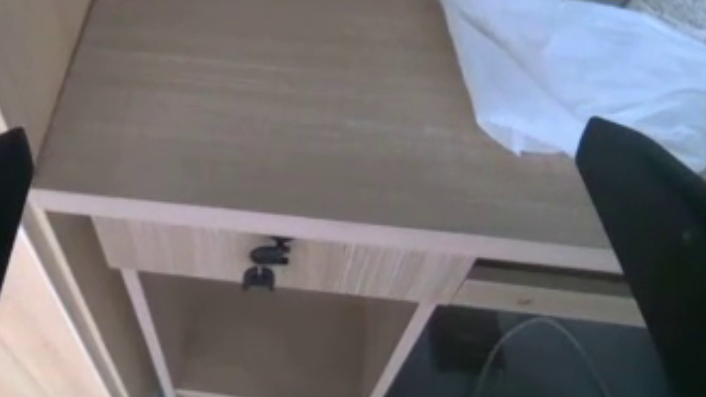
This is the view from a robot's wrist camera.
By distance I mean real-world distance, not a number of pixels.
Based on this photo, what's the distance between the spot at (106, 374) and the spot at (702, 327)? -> 0.746 m
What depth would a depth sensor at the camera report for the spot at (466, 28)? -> 0.513 m
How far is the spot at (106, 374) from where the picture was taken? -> 0.758 m
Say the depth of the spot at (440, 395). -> 1.127 m
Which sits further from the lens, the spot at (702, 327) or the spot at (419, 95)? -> the spot at (419, 95)
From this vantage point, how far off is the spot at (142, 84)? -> 0.508 m
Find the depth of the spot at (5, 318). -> 0.613 m
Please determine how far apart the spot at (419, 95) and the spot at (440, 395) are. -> 0.701 m
